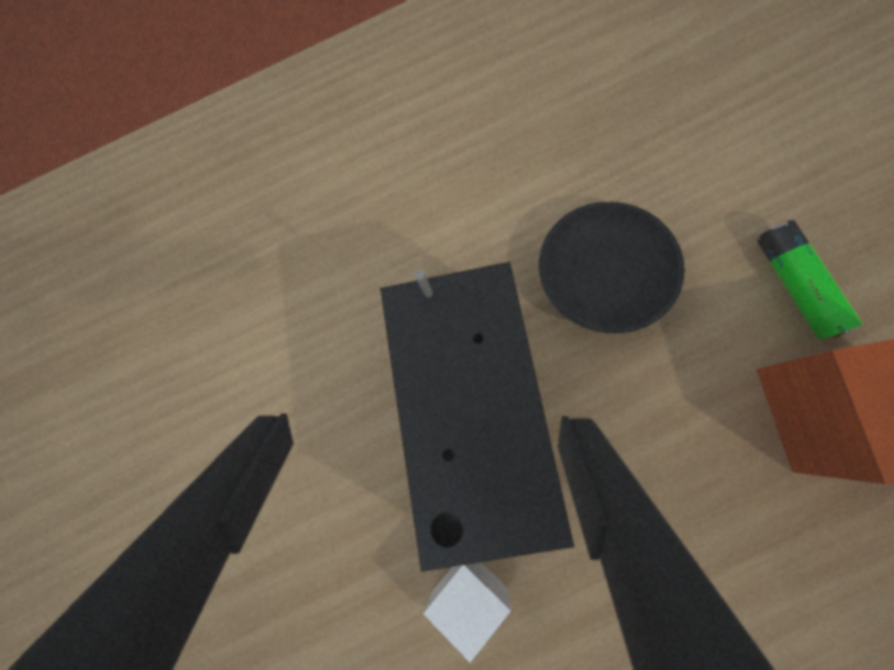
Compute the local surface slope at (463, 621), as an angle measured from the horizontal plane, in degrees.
0 degrees
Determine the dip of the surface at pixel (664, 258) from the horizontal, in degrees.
46 degrees
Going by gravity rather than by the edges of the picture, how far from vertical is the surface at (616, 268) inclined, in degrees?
90 degrees
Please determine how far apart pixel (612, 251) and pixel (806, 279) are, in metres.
0.11 m
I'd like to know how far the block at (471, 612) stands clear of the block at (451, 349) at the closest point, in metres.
0.01 m
